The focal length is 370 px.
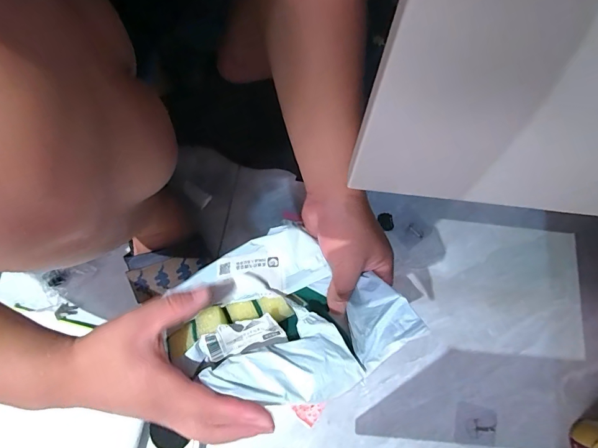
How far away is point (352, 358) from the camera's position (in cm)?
31.5

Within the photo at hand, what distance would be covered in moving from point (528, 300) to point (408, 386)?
23.8cm

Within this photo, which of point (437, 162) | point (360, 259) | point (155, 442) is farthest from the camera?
point (155, 442)

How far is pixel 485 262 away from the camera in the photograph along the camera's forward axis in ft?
2.039

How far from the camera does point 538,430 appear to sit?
52.3 centimetres

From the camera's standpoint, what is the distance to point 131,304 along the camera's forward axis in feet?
1.932

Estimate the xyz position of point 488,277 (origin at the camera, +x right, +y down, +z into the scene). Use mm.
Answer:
(308, 87, 610)

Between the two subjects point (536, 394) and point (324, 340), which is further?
point (536, 394)

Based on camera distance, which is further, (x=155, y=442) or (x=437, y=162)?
(x=155, y=442)

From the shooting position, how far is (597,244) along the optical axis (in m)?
0.610

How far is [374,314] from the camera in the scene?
35.8 centimetres

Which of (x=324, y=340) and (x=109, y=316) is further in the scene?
(x=109, y=316)

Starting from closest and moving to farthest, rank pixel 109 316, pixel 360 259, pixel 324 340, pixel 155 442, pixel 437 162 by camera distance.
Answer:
pixel 437 162 < pixel 324 340 < pixel 360 259 < pixel 155 442 < pixel 109 316

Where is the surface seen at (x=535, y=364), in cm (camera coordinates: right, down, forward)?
(35.0, 20.8, 55.6)

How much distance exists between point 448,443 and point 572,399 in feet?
0.628

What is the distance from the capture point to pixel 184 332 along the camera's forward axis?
1.169ft

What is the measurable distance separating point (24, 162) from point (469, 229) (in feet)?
2.113

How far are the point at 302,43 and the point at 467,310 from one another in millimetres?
470

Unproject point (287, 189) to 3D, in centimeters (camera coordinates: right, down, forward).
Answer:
(-2.0, -6.1, 64.9)

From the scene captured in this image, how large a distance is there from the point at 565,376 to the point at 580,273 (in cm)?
17.7

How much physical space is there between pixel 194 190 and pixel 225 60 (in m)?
0.238

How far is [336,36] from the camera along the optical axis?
0.335 metres

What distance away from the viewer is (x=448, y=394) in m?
0.545
